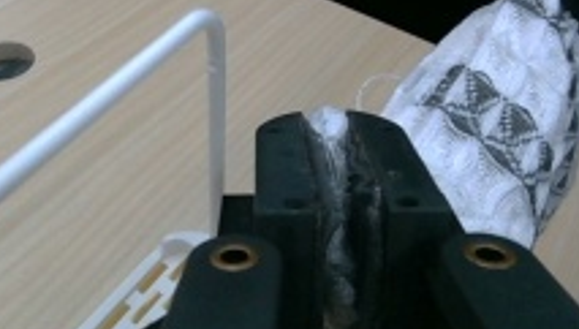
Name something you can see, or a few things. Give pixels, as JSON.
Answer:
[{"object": "rack", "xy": [39, 161]}]

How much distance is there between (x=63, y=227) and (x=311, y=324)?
0.330 metres

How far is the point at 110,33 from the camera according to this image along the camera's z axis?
496 mm

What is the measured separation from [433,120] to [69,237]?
0.281 m

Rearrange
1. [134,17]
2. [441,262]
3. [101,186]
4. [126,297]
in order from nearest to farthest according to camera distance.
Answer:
[441,262] < [126,297] < [101,186] < [134,17]

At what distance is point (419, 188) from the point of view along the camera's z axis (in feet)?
0.234

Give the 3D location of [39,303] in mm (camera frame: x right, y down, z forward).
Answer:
(-141, 78, 335)

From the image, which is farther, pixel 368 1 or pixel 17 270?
pixel 368 1

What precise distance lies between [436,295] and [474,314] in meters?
0.010

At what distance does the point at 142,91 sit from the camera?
0.455 metres

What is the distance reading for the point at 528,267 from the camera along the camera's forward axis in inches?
2.35

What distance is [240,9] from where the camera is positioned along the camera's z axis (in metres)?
0.538

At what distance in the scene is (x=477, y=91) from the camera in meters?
0.147

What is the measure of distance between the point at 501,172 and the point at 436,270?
8.9 cm

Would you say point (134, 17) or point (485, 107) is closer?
point (485, 107)

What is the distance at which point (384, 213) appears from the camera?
2.71 inches

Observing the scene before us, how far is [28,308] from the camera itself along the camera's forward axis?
1.088ft

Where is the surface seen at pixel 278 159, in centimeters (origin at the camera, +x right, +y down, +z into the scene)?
(-0.1, -0.1, 7.9)
